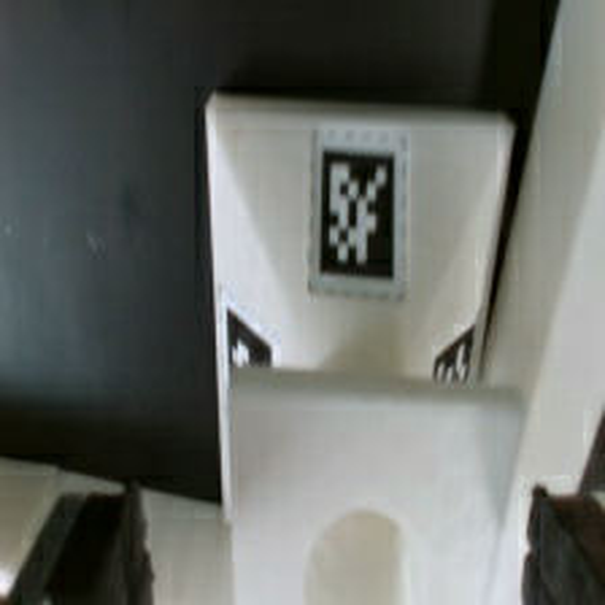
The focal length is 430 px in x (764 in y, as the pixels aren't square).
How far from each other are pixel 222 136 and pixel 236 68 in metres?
0.015

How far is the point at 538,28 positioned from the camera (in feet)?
0.397

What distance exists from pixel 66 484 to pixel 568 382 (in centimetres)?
16.9

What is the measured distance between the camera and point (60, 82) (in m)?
0.127

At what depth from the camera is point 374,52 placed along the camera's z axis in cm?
12.4

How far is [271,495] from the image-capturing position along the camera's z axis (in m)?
0.086

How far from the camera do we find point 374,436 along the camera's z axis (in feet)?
0.266

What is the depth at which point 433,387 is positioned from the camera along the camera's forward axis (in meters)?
0.081

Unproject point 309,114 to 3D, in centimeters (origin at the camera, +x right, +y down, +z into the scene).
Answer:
(0.1, -2.9, 12.0)

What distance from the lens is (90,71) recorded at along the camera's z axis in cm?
12.6

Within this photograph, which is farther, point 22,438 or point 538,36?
point 22,438

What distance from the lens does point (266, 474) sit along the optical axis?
85mm

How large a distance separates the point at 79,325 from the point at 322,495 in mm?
104

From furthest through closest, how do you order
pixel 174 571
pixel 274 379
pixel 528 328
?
1. pixel 174 571
2. pixel 528 328
3. pixel 274 379

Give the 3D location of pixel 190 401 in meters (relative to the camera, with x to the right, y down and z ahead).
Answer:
(-0.042, 0.021, 0.155)

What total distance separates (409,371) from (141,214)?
0.088 meters

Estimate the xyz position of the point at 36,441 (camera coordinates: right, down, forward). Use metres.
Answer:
(-0.101, 0.030, 0.160)

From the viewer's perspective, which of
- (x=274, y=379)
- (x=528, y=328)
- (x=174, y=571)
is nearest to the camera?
(x=274, y=379)

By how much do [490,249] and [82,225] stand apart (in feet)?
0.416

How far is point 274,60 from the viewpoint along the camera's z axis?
0.408ft

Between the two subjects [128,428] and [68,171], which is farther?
[128,428]

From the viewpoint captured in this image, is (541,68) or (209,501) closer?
(541,68)

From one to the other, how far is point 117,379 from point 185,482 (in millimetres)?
33
